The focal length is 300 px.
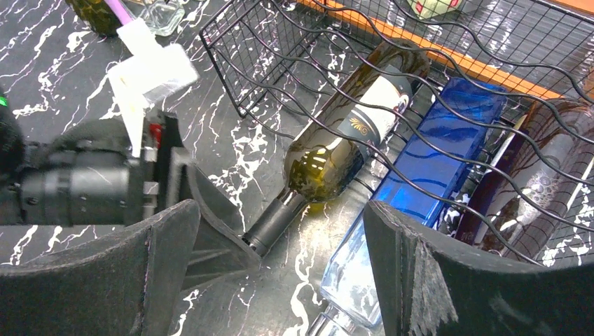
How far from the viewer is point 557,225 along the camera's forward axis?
271 mm

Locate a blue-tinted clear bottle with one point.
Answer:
[420,175]

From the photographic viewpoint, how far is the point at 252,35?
0.455m

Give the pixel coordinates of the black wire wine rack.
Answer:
(270,52)

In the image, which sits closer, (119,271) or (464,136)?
(119,271)

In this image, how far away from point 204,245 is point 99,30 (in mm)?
441

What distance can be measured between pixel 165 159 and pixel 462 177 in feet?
0.868

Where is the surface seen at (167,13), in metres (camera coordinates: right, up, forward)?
(-0.208, 0.252, 0.481)

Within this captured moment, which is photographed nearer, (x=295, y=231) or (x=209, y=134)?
(x=295, y=231)

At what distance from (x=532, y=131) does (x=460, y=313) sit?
0.326 meters

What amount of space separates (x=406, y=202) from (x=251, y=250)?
146 mm

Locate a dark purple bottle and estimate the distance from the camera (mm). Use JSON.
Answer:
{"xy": [546, 189], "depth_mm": 274}

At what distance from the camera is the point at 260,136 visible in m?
0.395

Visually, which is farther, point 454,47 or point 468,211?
point 454,47

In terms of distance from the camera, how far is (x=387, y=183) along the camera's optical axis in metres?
0.294

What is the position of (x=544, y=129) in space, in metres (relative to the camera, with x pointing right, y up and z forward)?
(0.249, 0.042, 0.303)

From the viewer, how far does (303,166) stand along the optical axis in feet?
0.975

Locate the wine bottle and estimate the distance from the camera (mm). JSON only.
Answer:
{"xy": [336, 150], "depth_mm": 296}

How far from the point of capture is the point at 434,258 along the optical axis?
78 mm

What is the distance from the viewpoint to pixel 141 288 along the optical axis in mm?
93

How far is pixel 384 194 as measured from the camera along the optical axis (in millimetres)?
291
